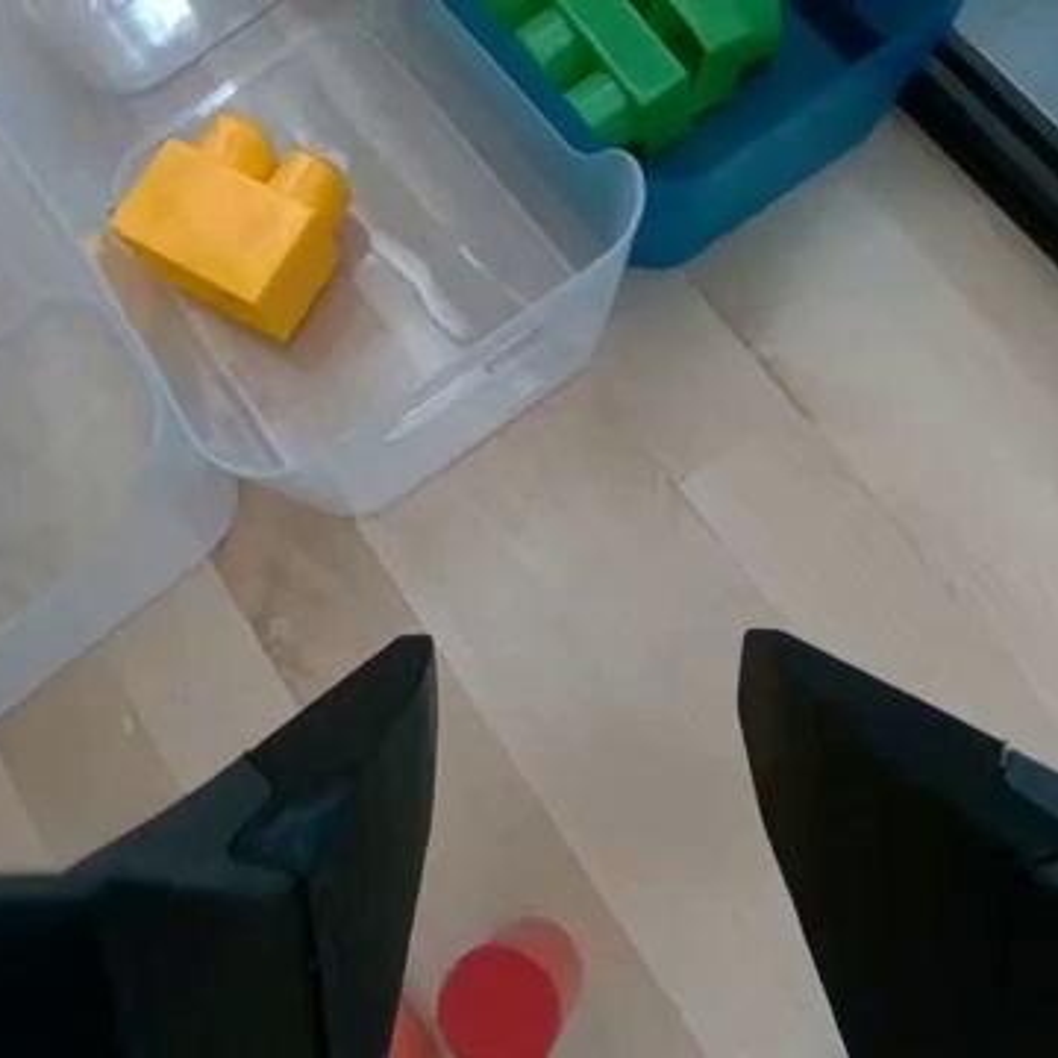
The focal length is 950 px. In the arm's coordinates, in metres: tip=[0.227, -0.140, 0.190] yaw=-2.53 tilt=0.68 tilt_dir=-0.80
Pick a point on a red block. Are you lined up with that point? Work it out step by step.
Red block: pixel (504, 994)
Spot straight below the gripper: (609, 782)
Gap right in the picture ≈ -0.026 m
Gap up in the picture ≈ -0.051 m
Picture right, in the arm's axes = (cos(yaw), sin(yaw)) = (cos(-2.53), sin(-2.53)) = (-0.819, -0.574)
Picture up, in the arm's axes = (-sin(yaw), cos(yaw)) = (0.574, -0.819)
Move = gap right * picture right + gap up * picture up = -0.026 * (-0.819, -0.574) + (-0.051) * (0.574, -0.819) = (-0.008, 0.057) m
Goal = tip + move = (0.227, -0.140) + (-0.008, 0.057) = (0.219, -0.083) m
Distance to move = sqrt((-0.008)^2 + 0.057^2) = 0.058 m
Lined up (within 0.02 m)? 0.058 >= 0.02, so no
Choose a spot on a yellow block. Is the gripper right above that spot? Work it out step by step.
Yellow block: pixel (233, 227)
Spot straight below the gripper: (609, 782)
Gap right in the picture ≈ -0.117 m
Gap up in the picture ≈ 0.173 m
Picture right, in the arm's axes = (cos(yaw), sin(yaw)) = (cos(-2.53), sin(-2.53)) = (-0.819, -0.574)
Picture up, in the arm's axes = (-sin(yaw), cos(yaw)) = (0.574, -0.819)
Move = gap right * picture right + gap up * picture up = -0.117 * (-0.819, -0.574) + 0.173 * (0.574, -0.819) = (0.195, -0.075) m
Goal = tip + move = (0.227, -0.140) + (0.195, -0.075) = (0.422, -0.215) m
Distance to move = sqrt(0.195^2 + (-0.075)^2) = 0.209 m
Lined up (within 0.02 m)? 0.209 >= 0.02, so no
